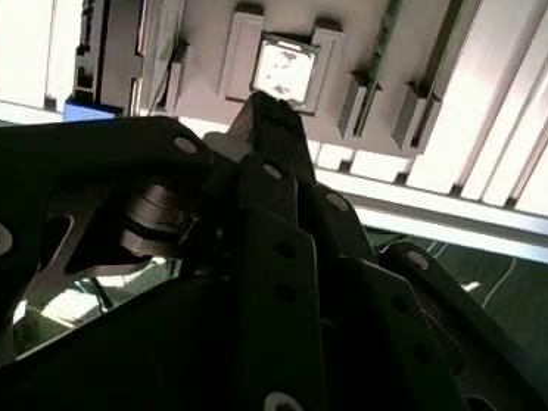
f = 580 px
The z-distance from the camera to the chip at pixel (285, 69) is 34.5 cm.
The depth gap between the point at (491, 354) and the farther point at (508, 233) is 32.4 cm.
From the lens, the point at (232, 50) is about 33.7 cm away.
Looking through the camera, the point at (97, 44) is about 19.4 cm away.
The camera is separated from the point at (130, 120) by 11.0 cm.
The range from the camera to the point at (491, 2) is 34.7 cm.
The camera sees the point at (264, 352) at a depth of 7.5 cm.
